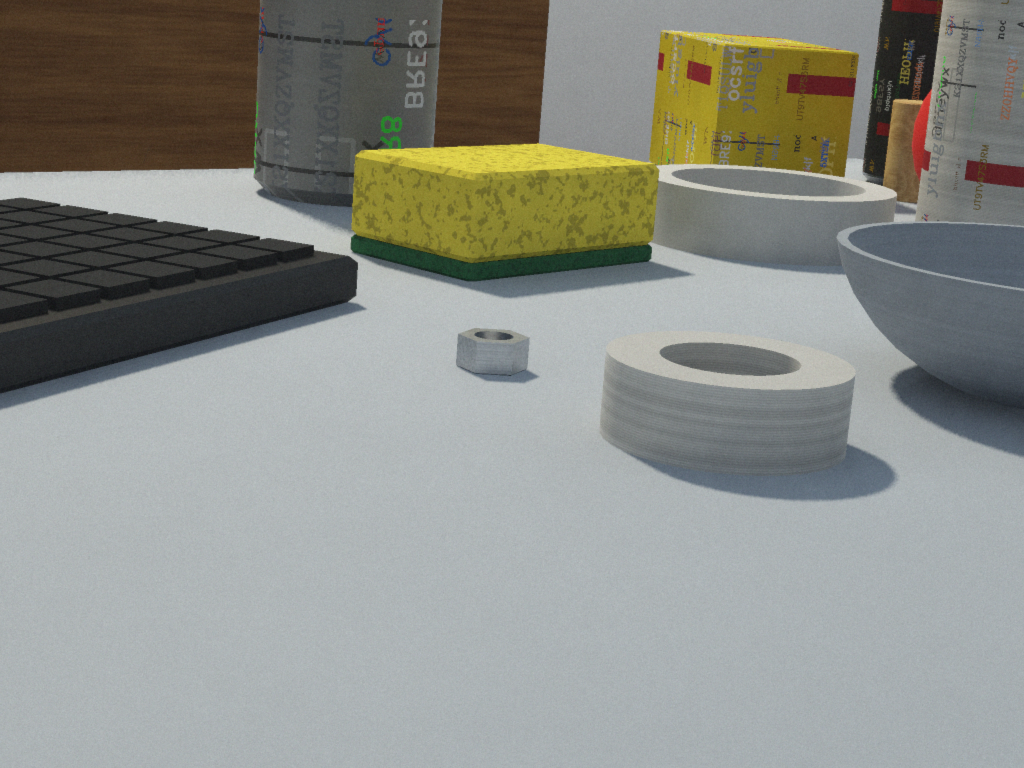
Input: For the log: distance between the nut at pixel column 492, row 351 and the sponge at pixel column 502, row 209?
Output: Roughly 13.4 cm.
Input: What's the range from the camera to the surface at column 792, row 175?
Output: Roughly 72.5 cm.
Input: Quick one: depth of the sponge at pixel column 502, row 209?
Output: Roughly 57.0 cm.
